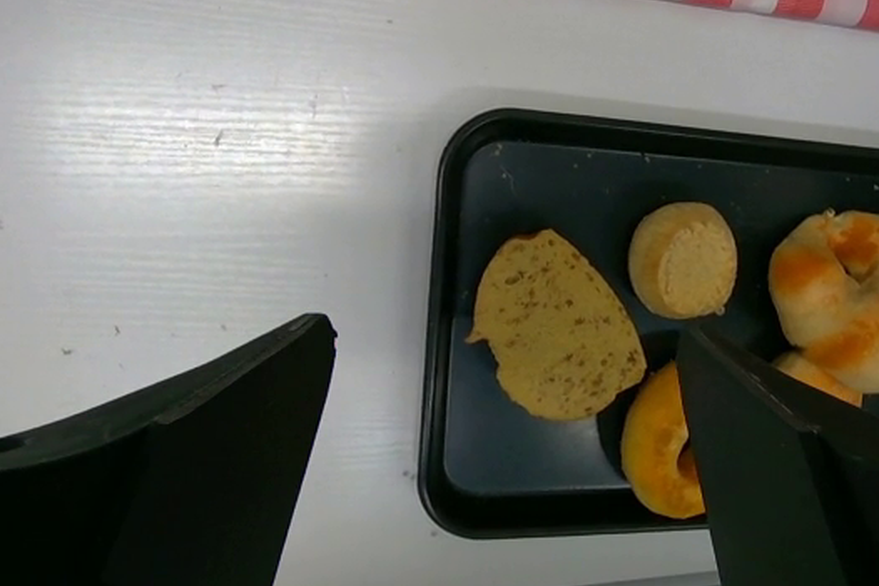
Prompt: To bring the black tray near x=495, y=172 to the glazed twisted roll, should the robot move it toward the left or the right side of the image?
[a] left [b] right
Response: [b] right

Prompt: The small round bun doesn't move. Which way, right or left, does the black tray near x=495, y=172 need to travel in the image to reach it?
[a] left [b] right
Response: [b] right

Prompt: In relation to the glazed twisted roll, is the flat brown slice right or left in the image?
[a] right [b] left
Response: [b] left

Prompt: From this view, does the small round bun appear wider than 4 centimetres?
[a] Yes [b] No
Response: [a] Yes

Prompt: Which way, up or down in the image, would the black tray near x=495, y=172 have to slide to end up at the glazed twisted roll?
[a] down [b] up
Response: [a] down

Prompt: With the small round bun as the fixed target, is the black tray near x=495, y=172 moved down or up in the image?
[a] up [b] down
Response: [b] down

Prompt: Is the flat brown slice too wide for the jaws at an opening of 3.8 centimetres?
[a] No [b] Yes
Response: [b] Yes

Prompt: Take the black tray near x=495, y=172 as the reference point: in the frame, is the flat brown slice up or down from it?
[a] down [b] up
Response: [a] down

